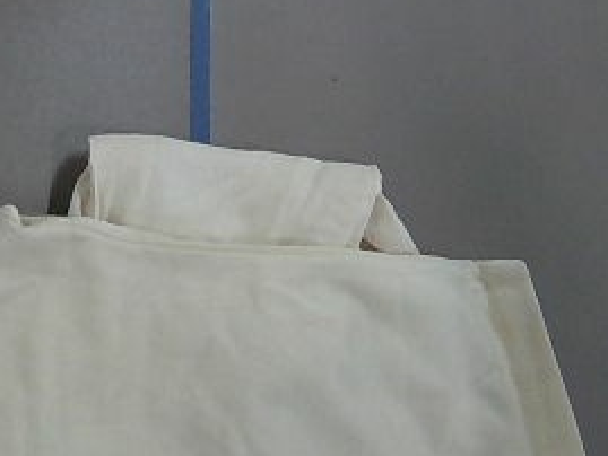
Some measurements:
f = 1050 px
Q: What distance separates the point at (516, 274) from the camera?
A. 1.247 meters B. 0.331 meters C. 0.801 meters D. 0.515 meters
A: D
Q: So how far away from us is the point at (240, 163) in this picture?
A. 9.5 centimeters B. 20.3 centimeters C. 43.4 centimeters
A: C
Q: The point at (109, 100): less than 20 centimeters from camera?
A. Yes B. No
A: B
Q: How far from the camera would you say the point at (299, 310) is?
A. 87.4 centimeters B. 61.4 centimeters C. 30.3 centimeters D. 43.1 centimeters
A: D
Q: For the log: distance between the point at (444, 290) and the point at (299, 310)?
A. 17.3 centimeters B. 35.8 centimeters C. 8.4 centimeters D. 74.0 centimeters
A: C
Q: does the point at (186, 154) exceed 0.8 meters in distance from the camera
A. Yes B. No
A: B
